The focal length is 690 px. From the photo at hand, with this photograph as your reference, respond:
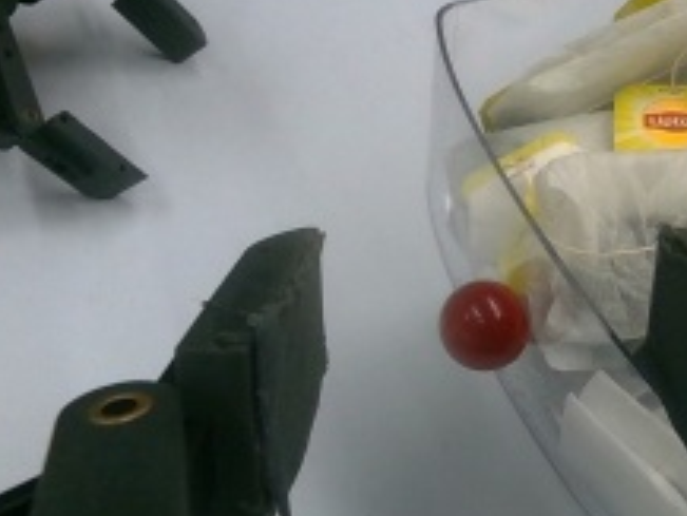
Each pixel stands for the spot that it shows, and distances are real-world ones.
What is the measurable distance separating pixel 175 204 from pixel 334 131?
0.279 ft

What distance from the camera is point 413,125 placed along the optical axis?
342 millimetres

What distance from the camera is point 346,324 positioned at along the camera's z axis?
10.54 inches

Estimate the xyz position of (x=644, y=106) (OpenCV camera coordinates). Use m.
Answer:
(0.070, -0.035, 0.152)

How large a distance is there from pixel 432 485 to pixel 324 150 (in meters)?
0.16

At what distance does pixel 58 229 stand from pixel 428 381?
6.02 inches

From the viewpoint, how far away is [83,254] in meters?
0.27

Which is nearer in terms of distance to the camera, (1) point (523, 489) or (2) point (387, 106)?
(1) point (523, 489)

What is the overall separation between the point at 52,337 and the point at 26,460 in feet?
0.14

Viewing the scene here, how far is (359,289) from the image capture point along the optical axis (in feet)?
0.91

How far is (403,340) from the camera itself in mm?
265

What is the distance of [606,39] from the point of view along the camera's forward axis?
0.504 ft

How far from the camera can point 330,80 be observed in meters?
0.35

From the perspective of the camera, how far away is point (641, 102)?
153mm

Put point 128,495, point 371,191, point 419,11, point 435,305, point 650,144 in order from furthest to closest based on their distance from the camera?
point 419,11
point 371,191
point 435,305
point 650,144
point 128,495

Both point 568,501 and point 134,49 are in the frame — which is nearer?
point 568,501

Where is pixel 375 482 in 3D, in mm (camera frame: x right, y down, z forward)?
(11, 74, 231)

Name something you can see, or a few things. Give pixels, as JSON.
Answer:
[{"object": "clear wall", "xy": [498, 137]}]
